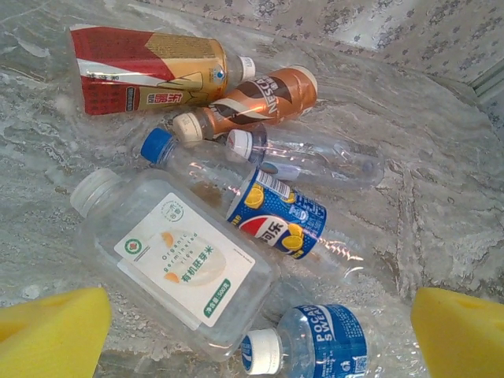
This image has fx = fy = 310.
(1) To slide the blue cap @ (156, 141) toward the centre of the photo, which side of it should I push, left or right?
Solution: left
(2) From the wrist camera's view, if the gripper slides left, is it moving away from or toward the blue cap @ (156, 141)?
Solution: toward
